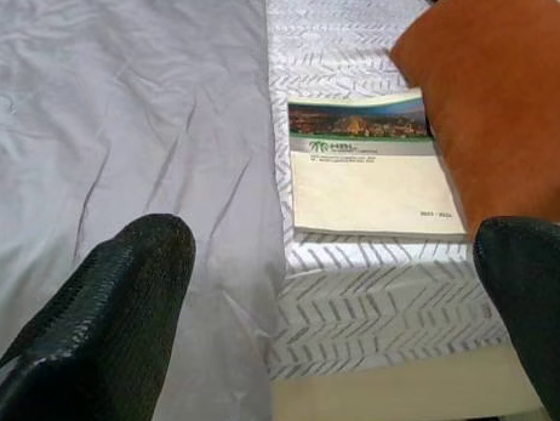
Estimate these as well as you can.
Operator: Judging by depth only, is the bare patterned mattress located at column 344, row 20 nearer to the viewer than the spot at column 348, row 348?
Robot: No.
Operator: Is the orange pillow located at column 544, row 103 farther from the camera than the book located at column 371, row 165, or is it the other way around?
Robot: The book.
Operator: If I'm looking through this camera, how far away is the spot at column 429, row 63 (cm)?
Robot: 70.6 centimetres.
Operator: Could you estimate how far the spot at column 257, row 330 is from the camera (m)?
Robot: 0.554 metres.
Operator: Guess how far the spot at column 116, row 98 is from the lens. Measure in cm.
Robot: 67.4 centimetres.
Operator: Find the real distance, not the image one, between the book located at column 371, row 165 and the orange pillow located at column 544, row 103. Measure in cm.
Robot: 21.0 centimetres.
